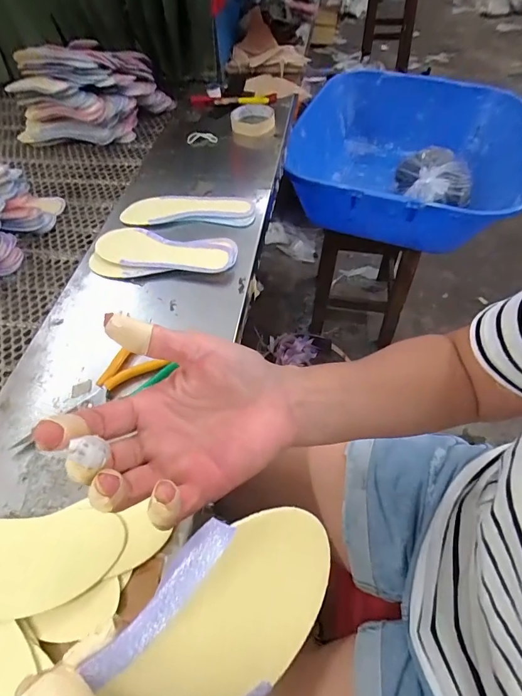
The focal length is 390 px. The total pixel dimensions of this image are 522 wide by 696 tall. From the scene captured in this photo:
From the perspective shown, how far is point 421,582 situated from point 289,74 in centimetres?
93.7

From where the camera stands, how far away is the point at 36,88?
678 mm

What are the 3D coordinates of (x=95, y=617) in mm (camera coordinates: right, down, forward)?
(-122, 199, 289)

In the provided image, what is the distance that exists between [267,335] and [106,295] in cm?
89.6

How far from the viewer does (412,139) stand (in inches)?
41.86

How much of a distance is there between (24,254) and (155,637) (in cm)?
58.0

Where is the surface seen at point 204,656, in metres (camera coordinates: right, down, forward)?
(-0.023, 0.125, 0.158)

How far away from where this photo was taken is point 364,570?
0.438m

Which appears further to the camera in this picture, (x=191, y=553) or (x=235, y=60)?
(x=235, y=60)

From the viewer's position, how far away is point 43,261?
0.567 m

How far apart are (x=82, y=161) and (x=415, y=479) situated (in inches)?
29.81

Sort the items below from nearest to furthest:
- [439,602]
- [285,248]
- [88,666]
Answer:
1. [88,666]
2. [439,602]
3. [285,248]

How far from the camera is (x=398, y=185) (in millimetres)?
918

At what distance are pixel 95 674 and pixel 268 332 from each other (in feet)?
4.054

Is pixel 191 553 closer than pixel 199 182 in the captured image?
Yes

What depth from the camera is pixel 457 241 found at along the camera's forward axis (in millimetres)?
852

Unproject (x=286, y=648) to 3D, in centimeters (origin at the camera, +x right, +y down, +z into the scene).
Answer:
(1.1, 13.6, 17.6)

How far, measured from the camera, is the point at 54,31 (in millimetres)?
816

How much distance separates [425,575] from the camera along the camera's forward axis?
1.193 feet

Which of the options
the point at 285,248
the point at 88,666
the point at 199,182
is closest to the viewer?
the point at 88,666

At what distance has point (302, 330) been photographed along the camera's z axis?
1319 millimetres

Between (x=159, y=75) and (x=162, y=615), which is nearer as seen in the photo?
(x=162, y=615)

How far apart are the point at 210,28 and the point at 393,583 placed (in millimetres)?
957
